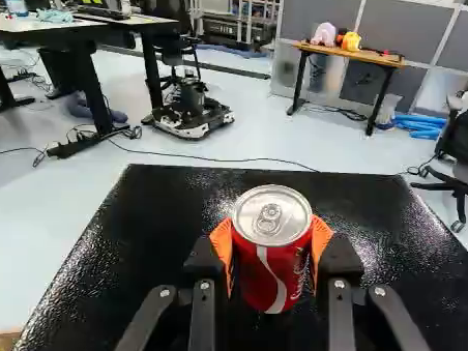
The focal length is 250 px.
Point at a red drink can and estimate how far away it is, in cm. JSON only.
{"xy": [272, 214], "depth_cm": 17.9}
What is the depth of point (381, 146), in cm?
243.2
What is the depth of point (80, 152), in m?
1.76
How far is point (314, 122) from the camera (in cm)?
268.5
